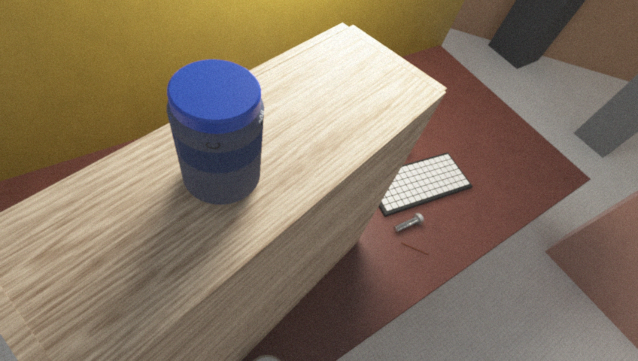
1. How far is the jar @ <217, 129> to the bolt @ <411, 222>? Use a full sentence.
The 3D distance between the jar @ <217, 129> and the bolt @ <411, 222> comes to 29.9 in.
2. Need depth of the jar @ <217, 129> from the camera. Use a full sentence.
The camera is separated from the jar @ <217, 129> by 10.6 in.
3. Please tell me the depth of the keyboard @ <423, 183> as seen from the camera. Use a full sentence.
The depth of the keyboard @ <423, 183> is 40.7 in.
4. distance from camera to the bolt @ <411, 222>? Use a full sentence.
The estimated depth of the bolt @ <411, 222> from the camera is 37.3 in.
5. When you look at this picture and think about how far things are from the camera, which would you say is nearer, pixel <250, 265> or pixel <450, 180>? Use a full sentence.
Between pixel <250, 265> and pixel <450, 180>, the one that comes first in depth is pixel <250, 265>.
